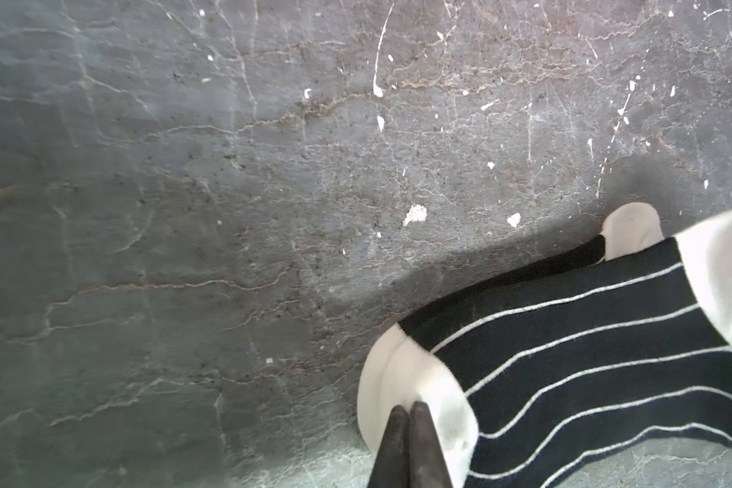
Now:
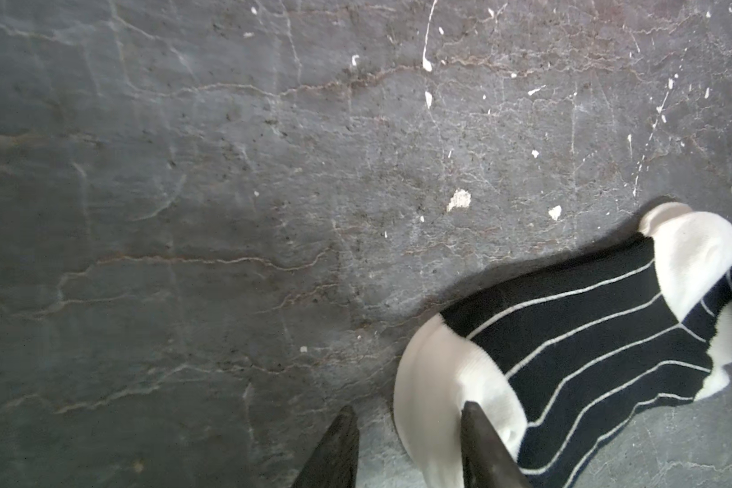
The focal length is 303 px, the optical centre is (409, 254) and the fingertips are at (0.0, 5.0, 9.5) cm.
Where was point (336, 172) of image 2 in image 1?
[294, 197]
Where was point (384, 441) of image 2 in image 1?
[350, 443]
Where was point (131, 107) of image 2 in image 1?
[103, 154]
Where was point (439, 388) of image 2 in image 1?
[402, 396]
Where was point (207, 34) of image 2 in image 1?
[168, 83]
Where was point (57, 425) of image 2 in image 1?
[50, 436]
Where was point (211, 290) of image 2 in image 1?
[182, 311]
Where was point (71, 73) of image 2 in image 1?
[49, 129]
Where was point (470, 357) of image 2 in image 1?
[432, 372]
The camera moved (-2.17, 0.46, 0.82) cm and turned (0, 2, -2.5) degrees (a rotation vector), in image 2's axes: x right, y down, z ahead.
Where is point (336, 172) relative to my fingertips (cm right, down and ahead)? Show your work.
In image 1: (294, 197)
Lens distortion: small
With the camera's turn undone = (294, 197) rotated by (0, -2, 2.5) degrees = (284, 191)
Disparity in x = 284 − 336 = -52 px
Pixels from centre = 284 − 409 = -125 px
Depth = (focal length × move right − pixels from centre × move ahead) / disparity = (303 × (-2.17) − (-125) × 0.82) / (-52) = (-657.51 − (-102.5)) / (-52) = -555.01 / (-52) = 10.7 cm
Right of the camera ≈ -2.6 cm
Down from the camera ≈ -2.7 cm
From the fingertips = (right, down, depth) − fingertips = (-2.6, -2.7, 10.7) − (0.0, 5.0, 9.5) = (-2.6, -7.7, 1.2) cm
Would the fingertips close on that exact spot? no
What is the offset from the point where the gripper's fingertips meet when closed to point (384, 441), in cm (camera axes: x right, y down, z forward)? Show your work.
In image 1: (350, 443)
Lens distortion: small
With the camera's turn undone = (350, 443) rotated by (0, -2, 2.5) degrees = (331, 441)
Disparity in x = 331 − 384 = -53 px
Pixels from centre = 331 − 409 = -78 px
Depth = (focal length × move right − pixels from centre × move ahead) / disparity = (303 × (-2.17) − (-78) × 0.82) / (-53) = (-657.51 − (-63.96)) / (-53) = -593.55 / (-53) = 11.2 cm
Right of the camera ≈ -0.9 cm
Down from the camera ≈ 6.5 cm
From the fingertips = (right, down, depth) − fingertips = (-0.9, 6.5, 11.2) − (0.0, 5.0, 9.5) = (-0.9, 1.5, 1.7) cm
Would the fingertips close on that exact spot? no
